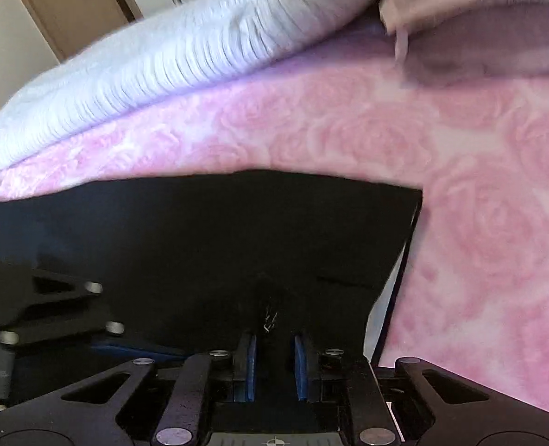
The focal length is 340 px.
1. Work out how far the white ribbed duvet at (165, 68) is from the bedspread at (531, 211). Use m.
0.564
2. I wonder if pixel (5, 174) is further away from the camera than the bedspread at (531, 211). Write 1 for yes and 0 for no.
1
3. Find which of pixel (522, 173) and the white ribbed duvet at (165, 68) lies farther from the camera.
white ribbed duvet at (165, 68)
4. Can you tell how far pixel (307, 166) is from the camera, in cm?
30.4
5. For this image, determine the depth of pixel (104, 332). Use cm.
18.6
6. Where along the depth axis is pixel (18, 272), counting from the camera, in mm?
170
